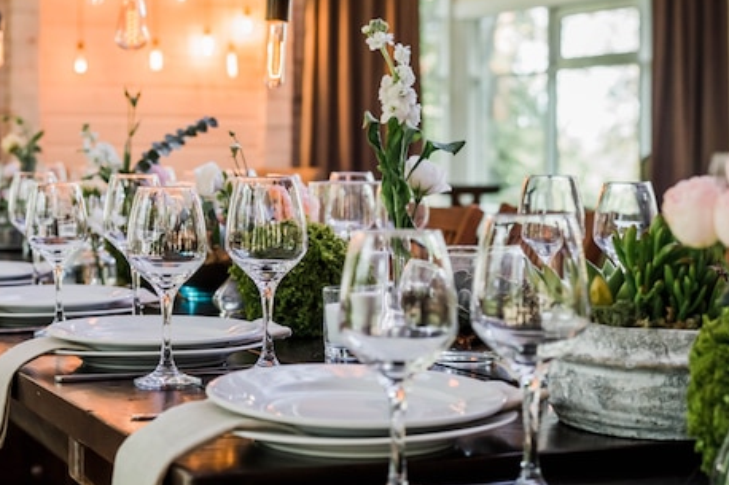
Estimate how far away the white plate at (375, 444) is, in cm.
129.0
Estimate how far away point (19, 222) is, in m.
2.586
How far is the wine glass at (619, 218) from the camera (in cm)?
214.5
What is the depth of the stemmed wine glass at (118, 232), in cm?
213.7
